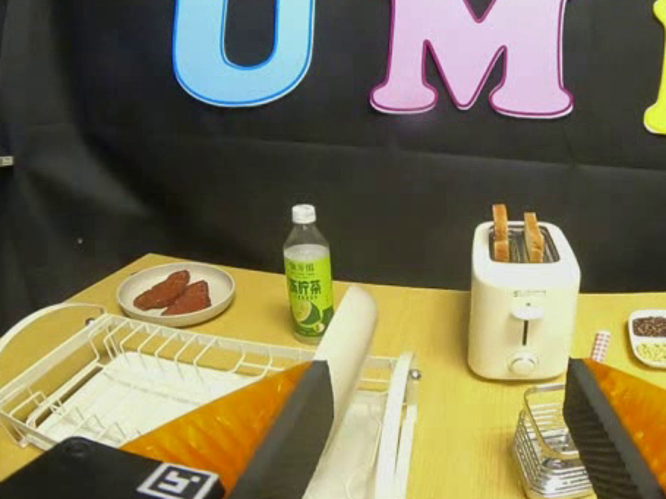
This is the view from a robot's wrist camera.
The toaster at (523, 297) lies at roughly 0.47 metres from the camera.
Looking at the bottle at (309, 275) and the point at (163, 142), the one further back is the point at (163, 142).
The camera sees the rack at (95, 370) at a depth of 0.56 metres.
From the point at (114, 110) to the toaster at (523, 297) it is 0.86 metres.
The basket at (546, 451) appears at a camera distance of 0.31 metres.
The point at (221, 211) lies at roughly 0.93 metres from the camera.
